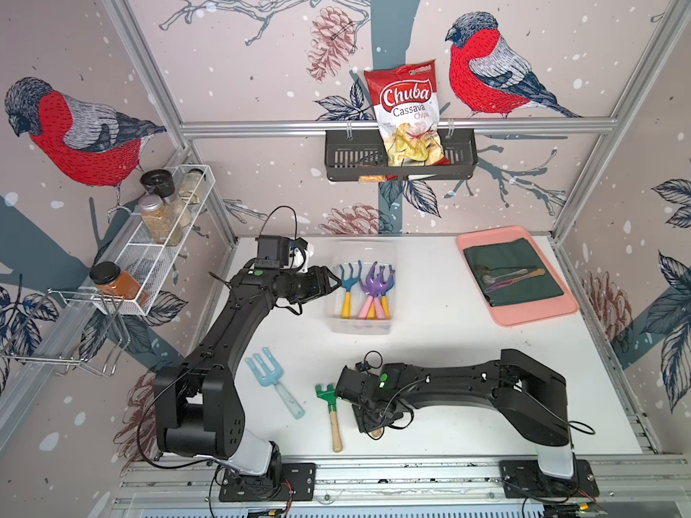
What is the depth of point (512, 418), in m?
0.458
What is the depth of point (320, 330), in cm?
98.4
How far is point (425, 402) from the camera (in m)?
0.565
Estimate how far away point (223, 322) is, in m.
0.518
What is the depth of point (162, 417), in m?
0.440
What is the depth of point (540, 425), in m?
0.455
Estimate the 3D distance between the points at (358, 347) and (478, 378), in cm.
50.7
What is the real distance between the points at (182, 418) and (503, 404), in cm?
42.7
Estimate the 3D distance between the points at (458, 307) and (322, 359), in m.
0.428
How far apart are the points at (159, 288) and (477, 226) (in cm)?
100.6
